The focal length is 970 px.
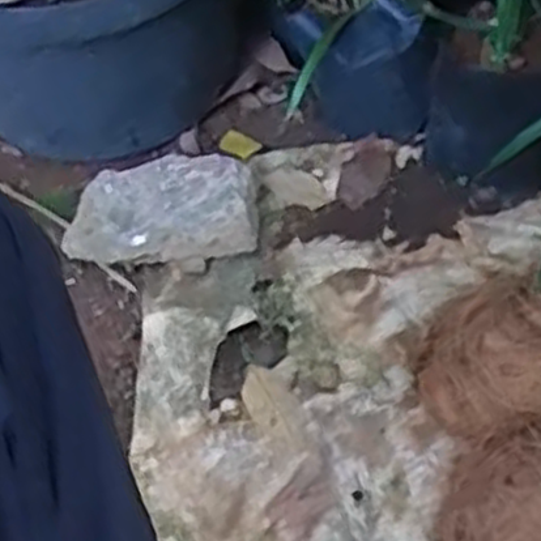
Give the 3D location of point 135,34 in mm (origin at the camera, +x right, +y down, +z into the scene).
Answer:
(-112, -196, 803)

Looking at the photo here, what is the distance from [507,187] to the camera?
2.796ft

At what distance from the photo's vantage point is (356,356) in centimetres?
78.1

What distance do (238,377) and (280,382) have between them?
0.034 m

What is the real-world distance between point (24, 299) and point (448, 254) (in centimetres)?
51.3

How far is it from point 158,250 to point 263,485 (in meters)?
0.222

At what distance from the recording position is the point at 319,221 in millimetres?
866

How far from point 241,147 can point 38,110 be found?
200 mm

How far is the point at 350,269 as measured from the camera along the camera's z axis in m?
0.823

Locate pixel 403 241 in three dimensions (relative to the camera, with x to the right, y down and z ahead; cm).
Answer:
(11.7, -2.6, 84.4)

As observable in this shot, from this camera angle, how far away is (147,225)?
83.5cm

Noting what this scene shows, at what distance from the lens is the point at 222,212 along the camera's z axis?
0.820 meters

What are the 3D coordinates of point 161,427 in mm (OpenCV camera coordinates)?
(-83, 120, 751)

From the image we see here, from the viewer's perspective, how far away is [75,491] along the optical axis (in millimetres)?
439

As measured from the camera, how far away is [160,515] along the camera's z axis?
722mm

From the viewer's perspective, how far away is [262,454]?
29.37 inches

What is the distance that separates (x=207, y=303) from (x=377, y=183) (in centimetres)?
20.5

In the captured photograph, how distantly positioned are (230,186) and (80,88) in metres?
0.156
